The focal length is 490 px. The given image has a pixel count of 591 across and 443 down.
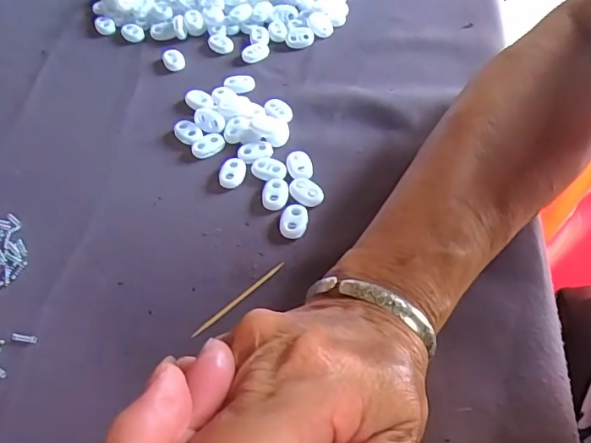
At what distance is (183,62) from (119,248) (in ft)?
0.55

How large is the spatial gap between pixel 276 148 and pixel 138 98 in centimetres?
11.7

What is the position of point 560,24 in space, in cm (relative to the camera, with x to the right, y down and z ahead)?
(14.6, -10.8, 26.8)

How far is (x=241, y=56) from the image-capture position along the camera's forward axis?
37.9 centimetres

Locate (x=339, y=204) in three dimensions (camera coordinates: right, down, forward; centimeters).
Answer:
(2.6, -1.0, 28.8)

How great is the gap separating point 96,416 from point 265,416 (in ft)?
0.44

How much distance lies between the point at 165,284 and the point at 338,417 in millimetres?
158

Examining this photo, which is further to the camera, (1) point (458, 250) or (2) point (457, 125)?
(2) point (457, 125)

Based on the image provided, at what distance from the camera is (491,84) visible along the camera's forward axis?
10.26 inches

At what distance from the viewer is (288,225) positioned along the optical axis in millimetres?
277

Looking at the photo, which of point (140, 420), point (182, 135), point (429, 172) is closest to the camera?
point (140, 420)

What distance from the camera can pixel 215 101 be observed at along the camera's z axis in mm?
346

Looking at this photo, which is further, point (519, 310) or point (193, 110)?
point (193, 110)

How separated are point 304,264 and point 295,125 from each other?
0.365 feet

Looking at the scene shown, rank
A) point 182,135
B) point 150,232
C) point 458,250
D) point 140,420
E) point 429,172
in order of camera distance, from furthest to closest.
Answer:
point 182,135 → point 150,232 → point 429,172 → point 458,250 → point 140,420

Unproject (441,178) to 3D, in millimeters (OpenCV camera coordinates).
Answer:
(70, -20, 234)

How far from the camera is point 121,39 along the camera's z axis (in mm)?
402

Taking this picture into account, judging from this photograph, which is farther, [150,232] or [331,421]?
[150,232]

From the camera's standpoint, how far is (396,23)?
40.6 centimetres

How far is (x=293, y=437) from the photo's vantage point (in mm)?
126

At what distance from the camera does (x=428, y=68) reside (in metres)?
0.37

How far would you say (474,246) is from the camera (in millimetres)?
220

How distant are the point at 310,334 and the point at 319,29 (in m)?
0.31
